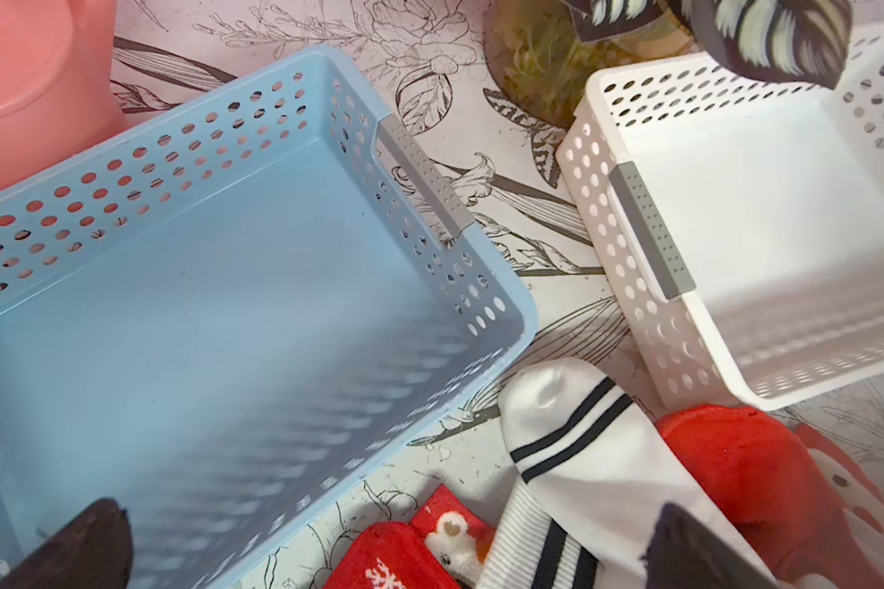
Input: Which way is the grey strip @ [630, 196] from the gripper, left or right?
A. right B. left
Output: A.
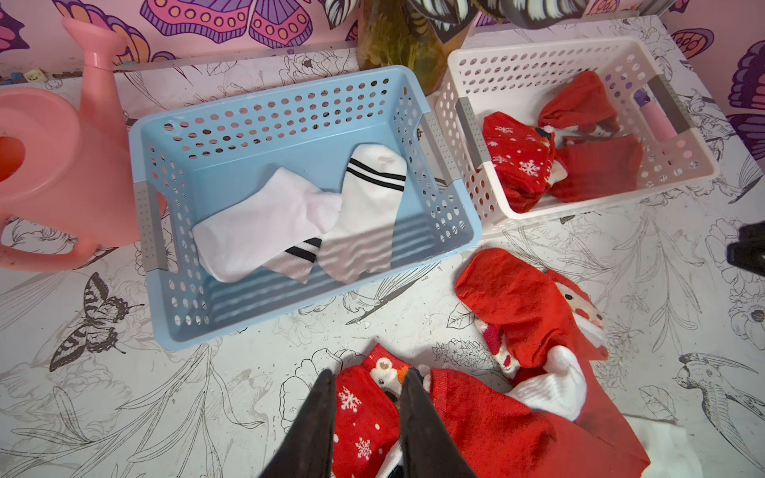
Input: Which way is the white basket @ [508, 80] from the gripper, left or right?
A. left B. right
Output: B.
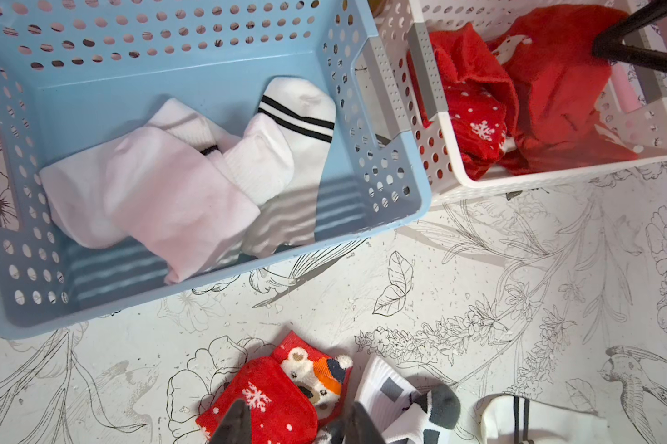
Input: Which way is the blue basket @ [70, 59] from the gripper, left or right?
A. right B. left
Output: B.
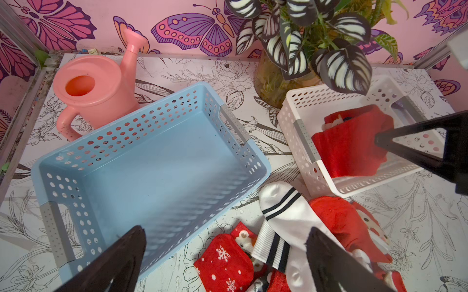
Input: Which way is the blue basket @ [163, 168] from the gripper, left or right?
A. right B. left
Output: B.
